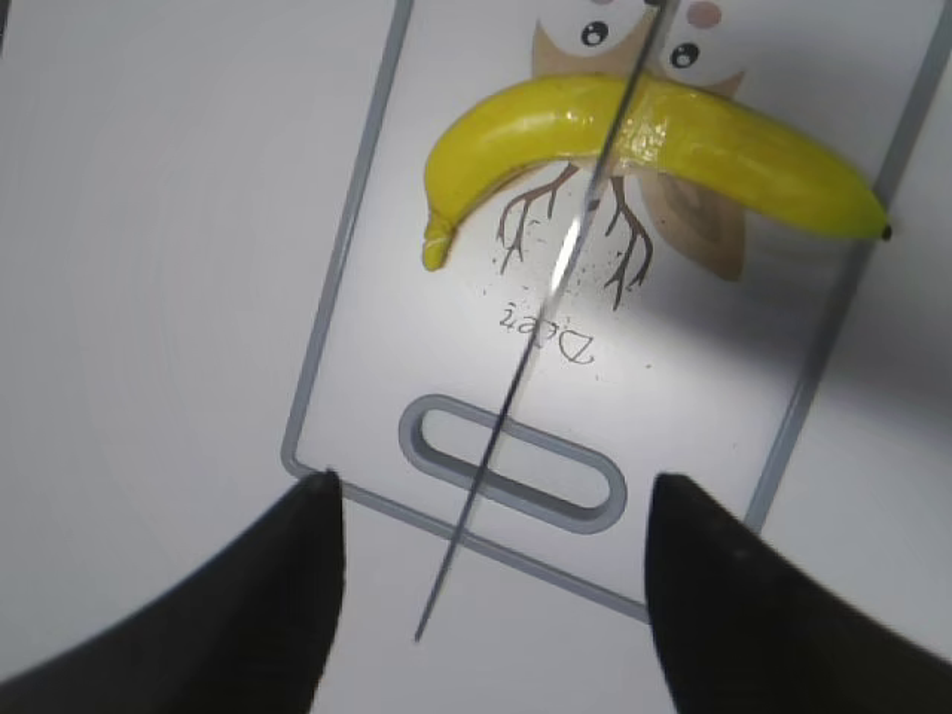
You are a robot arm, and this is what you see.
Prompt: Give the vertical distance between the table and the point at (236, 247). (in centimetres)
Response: 0.0 cm

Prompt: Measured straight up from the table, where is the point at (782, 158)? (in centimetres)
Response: 3.5 cm

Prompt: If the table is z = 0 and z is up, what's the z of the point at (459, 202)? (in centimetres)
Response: 2.4 cm

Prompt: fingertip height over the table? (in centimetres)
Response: 21.5 cm

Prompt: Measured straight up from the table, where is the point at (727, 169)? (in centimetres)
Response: 3.4 cm

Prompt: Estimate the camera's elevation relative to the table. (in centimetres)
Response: 32.6 cm

